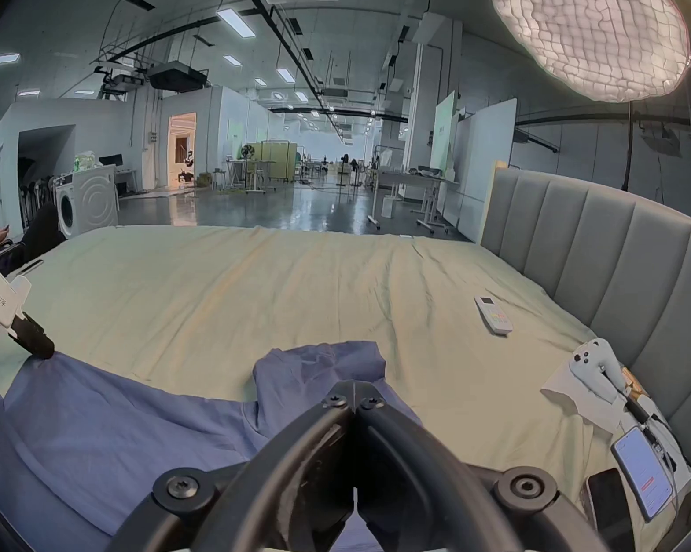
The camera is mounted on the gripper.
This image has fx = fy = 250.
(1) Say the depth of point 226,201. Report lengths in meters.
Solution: Looks like 4.261 m.
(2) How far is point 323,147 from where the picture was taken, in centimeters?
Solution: 639.7 cm or so.
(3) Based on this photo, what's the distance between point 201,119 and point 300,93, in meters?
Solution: Around 2.945 m.
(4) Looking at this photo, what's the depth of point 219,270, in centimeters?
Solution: The camera is 57.1 cm from point 219,270.
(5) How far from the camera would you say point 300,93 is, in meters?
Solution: 6.025 m, roughly.
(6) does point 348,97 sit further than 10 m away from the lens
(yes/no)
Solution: no
